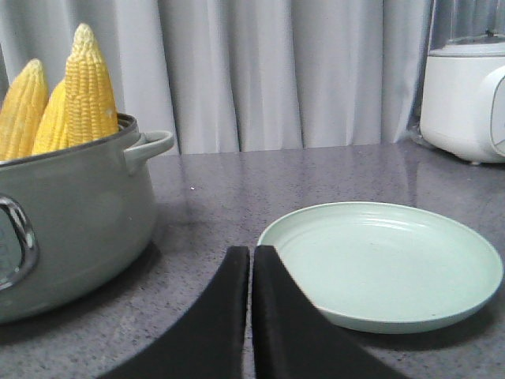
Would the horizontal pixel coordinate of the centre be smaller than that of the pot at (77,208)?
no
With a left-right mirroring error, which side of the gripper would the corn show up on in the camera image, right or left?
right
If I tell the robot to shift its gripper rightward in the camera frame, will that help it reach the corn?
no
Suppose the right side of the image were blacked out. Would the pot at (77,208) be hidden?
no
